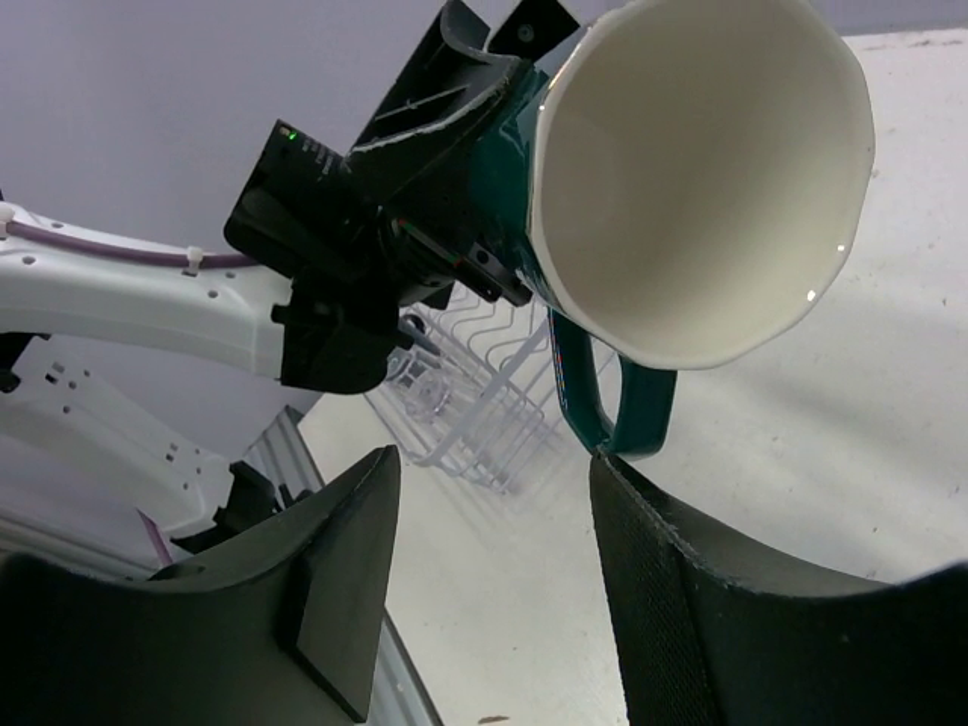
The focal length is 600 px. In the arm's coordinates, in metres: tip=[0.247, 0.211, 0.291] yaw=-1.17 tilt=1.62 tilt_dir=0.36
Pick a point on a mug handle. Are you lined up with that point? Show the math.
Mug handle: at (637, 431)
Going straight down, the gripper lands at: (798, 693)
Offset right in the image ≈ 0.028 m (measured in the arm's xy plane; from this camera angle, the point appears left of the landing spot)
Offset up in the image ≈ 0.010 m
Image right, in the arm's axes = (cos(yaw), sin(yaw)) = (cos(-1.17), sin(-1.17)) = (0.390, -0.921)
Image up, in the arm's axes = (-sin(yaw), cos(yaw)) = (0.921, 0.390)
Move = offset right × image right + offset up × image up = 0.028 × (0.390, -0.921) + 0.010 × (0.921, 0.390) = (0.020, -0.022) m
Goal = tip + move = (0.247, 0.211) + (0.020, -0.022) = (0.267, 0.189) m
Length of the move = √(0.020² + (-0.022)²) = 0.030 m
Lined up (within 0.02 m)? 0.030 ≥ 0.02, so no
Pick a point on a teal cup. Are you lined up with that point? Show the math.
Teal cup: at (670, 177)
Going straight down, the gripper lands at: (798, 693)
Offset right in the image ≈ 0.064 m (measured in the arm's xy plane; from this camera angle, the point appears left of the landing spot)
Offset up in the image ≈ 0.059 m
Image right, in the arm's axes = (cos(yaw), sin(yaw)) = (cos(-1.17), sin(-1.17)) = (0.390, -0.921)
Image up, in the arm's axes = (-sin(yaw), cos(yaw)) = (0.921, 0.390)
Move = offset right × image right + offset up × image up = 0.064 × (0.390, -0.921) + 0.059 × (0.921, 0.390) = (0.079, -0.036) m
Goal = tip + move = (0.247, 0.211) + (0.079, -0.036) = (0.326, 0.175) m
Length of the move = √(0.079² + (-0.036)²) = 0.087 m
Lined up (within 0.02 m)? 0.087 ≥ 0.02, so no
